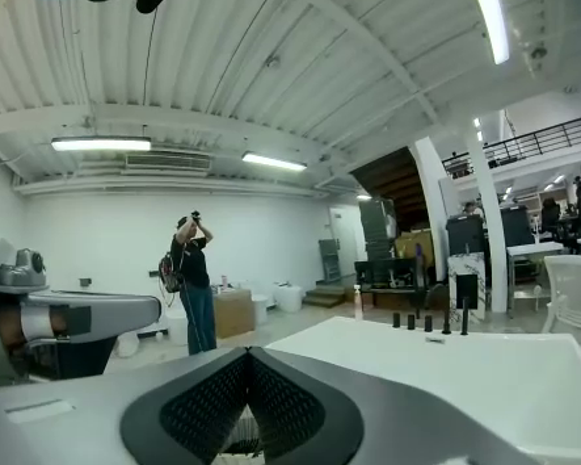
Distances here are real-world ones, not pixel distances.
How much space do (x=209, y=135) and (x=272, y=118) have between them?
883mm

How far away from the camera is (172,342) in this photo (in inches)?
88.62

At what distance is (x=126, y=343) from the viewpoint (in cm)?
172.5

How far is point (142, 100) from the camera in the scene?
151.5 centimetres

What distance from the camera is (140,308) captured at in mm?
117

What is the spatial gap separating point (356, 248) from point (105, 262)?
6209 mm

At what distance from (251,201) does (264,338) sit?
268.8 cm

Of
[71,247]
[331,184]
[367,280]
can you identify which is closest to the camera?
[71,247]

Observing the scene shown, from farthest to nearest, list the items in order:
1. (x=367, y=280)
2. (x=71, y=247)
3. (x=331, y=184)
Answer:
(x=331, y=184)
(x=367, y=280)
(x=71, y=247)

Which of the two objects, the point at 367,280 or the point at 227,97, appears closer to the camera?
the point at 227,97

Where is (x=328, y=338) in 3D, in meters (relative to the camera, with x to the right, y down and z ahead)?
(0.246, 0.626, 1.104)

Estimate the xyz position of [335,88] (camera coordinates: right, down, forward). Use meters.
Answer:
(0.564, -1.647, 2.068)

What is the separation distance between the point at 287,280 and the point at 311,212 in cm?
189.4

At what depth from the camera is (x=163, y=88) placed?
1.494m

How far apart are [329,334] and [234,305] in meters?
1.840

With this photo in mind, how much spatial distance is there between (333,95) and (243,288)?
3.239 m

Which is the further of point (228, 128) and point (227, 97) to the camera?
point (228, 128)

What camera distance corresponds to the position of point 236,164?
11.271 feet

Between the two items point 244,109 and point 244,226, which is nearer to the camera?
point 244,109

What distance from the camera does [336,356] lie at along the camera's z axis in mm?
877

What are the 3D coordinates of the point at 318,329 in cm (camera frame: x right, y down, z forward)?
(20.4, 64.8, 126.7)

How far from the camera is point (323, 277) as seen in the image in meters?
4.979

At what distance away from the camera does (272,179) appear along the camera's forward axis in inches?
171.20
